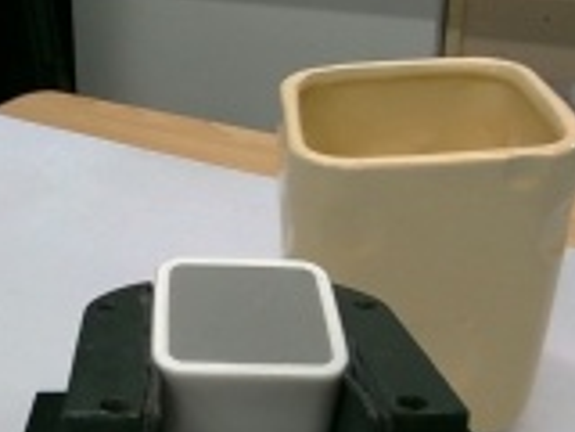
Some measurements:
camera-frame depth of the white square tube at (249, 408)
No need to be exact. approx. 8 centimetres
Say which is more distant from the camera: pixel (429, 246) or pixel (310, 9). pixel (310, 9)
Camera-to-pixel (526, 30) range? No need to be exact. approx. 142 centimetres
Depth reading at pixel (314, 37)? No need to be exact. approx. 156 centimetres
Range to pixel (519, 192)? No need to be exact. approx. 22 centimetres
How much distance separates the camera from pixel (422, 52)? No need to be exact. approx. 149 centimetres
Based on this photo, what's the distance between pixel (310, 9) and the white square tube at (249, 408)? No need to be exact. approx. 152 centimetres
